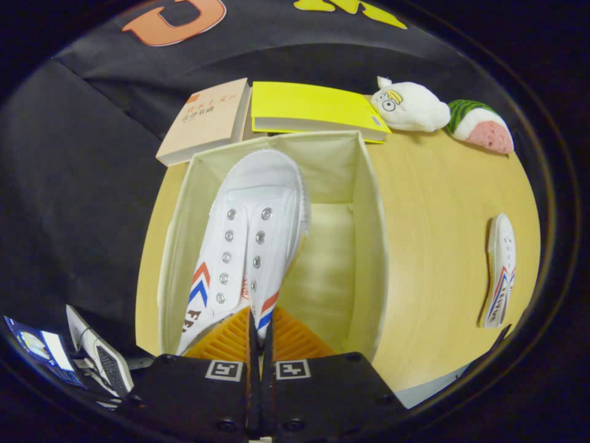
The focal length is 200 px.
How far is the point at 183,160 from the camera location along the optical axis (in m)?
0.304

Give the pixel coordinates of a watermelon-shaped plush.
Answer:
(480, 125)

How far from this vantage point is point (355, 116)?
321 millimetres

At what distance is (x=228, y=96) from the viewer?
317 mm

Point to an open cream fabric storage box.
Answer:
(368,203)

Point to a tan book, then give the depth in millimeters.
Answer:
(206, 120), 294 millimeters

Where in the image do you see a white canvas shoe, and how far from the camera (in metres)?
(249, 227), 0.132 metres

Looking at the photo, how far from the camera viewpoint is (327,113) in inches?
12.00

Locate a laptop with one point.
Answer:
(99, 357)

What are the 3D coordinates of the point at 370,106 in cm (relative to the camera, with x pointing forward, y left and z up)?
(35.8, -18.9, 30.0)

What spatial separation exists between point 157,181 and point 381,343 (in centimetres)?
94.4

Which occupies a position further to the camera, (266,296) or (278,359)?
(266,296)

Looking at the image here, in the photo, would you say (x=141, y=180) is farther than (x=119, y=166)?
Yes

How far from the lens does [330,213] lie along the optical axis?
0.307 m

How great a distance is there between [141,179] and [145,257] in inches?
19.68

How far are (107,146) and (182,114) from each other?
0.421 meters

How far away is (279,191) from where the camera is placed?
0.436 feet

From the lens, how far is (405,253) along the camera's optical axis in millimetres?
268

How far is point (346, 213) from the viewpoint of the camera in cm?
30.2

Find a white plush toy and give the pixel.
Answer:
(409, 107)

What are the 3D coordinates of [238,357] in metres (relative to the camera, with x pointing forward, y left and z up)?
(0.070, 0.023, -0.075)

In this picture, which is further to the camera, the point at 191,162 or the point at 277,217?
the point at 191,162

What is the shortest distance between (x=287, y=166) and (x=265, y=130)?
0.207 m
